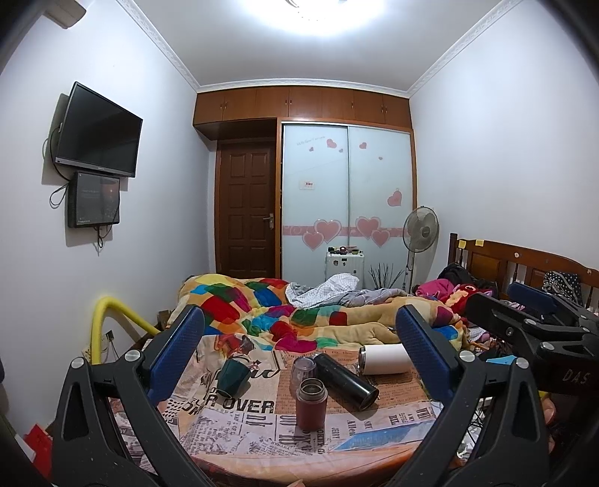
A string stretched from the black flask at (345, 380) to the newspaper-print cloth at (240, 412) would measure 24.9 centimetres.
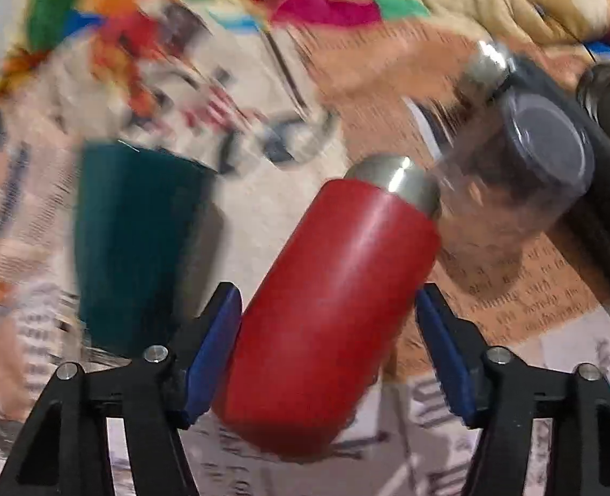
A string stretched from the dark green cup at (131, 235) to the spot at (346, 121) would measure 14.4 centimetres.
